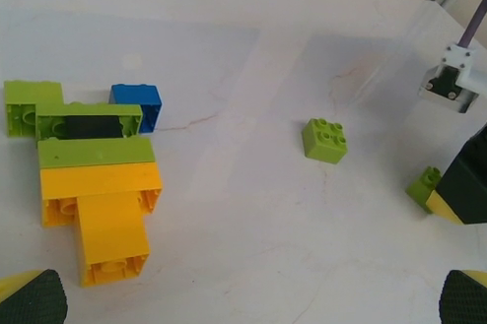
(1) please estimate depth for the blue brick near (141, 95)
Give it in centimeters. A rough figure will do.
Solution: ~27 cm
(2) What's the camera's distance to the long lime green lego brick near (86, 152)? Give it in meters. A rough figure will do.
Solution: ~0.22 m
